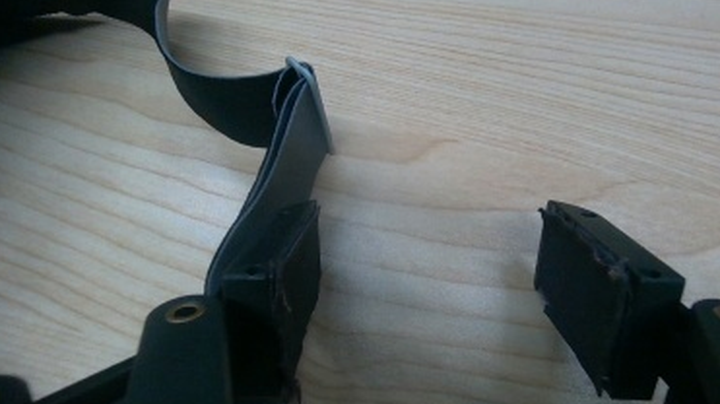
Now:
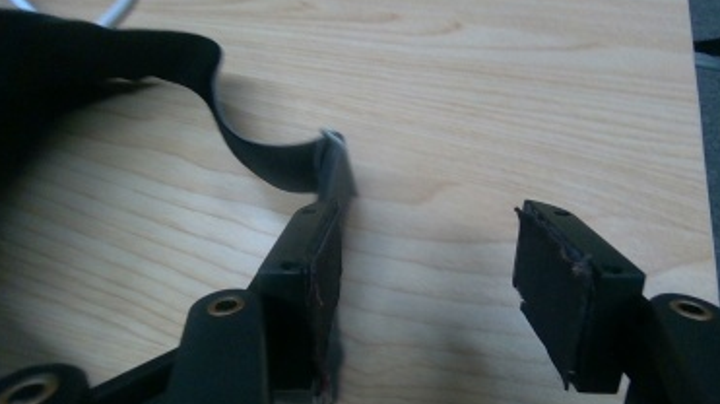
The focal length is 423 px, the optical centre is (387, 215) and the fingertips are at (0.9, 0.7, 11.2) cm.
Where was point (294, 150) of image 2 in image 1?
[248, 85]
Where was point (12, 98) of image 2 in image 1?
out of view
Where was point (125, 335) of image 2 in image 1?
[31, 316]
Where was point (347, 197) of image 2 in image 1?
[320, 155]
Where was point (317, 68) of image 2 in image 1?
[292, 9]
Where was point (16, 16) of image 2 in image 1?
out of view
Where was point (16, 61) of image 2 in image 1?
out of view
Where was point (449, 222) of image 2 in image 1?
[444, 185]
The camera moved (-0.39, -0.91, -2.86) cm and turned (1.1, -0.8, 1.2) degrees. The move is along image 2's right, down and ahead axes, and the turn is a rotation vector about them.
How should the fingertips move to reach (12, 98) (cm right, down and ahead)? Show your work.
In image 1: out of view, so can't triangulate
Estimated depth ≈ 16.8 cm
Right of the camera = (x - centre x) × depth / focal length = (12 - 387) × 16.8 / 423 = -14.9 cm
Down from the camera = (y - centre y) × depth / focal length = (98 - 215) × 16.8 / 423 = -4.6 cm
From the fingertips = (right, down, depth) - fingertips = (-14.9, -4.6, 16.8) - (0.9, 0.7, 11.2) = (-15.8, -5.3, 5.6) cm
Would closing now pinch that exact spot? no
